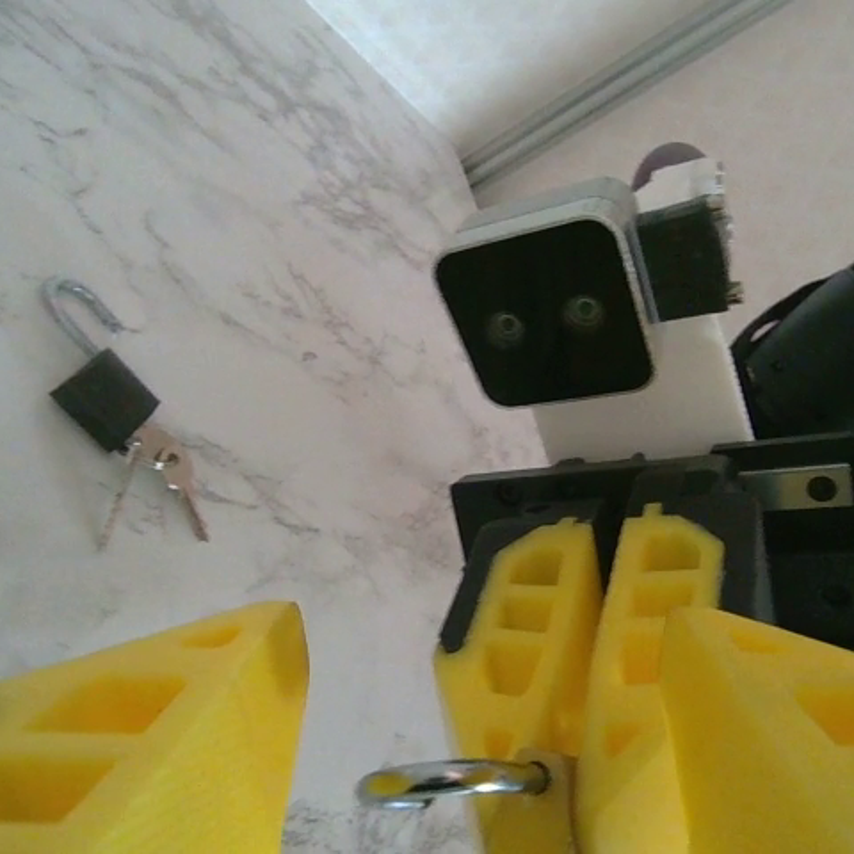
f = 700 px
From where this photo was taken, how far away is the shackle at (445,780)? Report lengths in cm. 8.3 cm
My hand camera: how far up or down to the shackle at (445,780) from my aim? Report lengths in cm. down: 0.5 cm
need to line the fingers up with the key at (175,472), which way, left or right? left
Relative to my fingertips, how far to the side is the shackle at (445,780)? Report lengths in cm. left: 0.5 cm
Is the black padlock at (104,395) less than 8.2 cm away from the gripper tips or not? True or false? false
After going 30 cm forward, am I still short of the key at (175,472)? True or false? false
